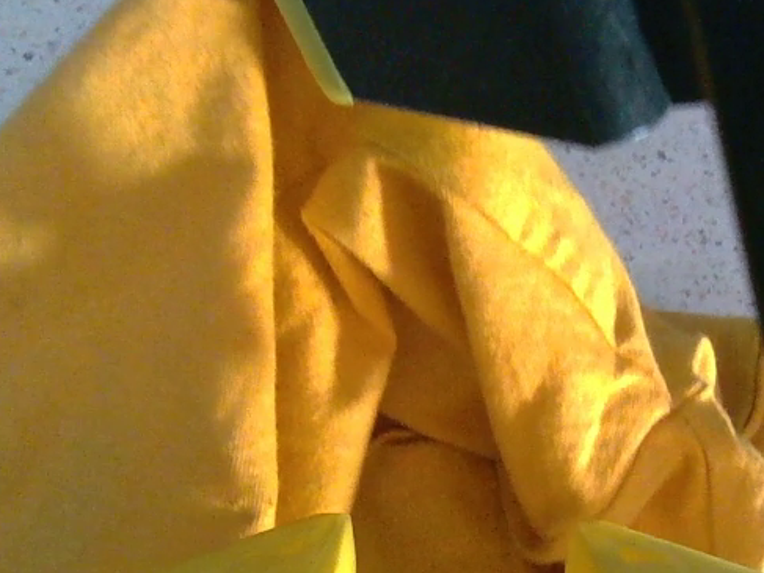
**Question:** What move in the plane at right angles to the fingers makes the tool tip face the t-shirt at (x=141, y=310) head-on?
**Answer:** 61 mm to the left; 23 mm up

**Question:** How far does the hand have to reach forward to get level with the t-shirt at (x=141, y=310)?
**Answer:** 36 mm

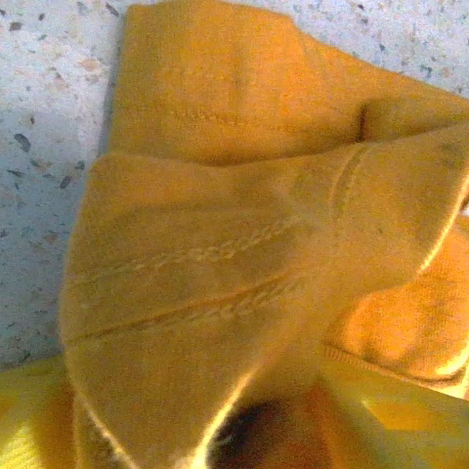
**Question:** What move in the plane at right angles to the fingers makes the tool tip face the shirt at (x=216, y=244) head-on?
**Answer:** 4 mm to the right; 41 mm up

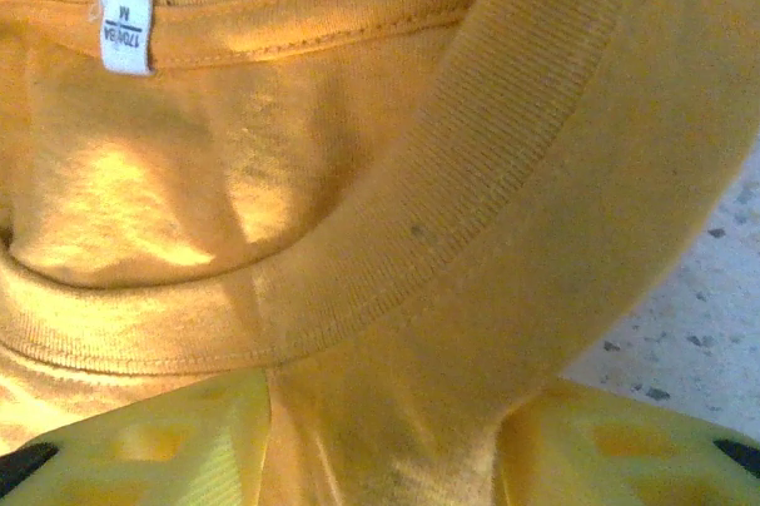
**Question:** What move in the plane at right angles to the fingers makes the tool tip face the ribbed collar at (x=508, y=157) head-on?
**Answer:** 20 mm to the right; 46 mm up

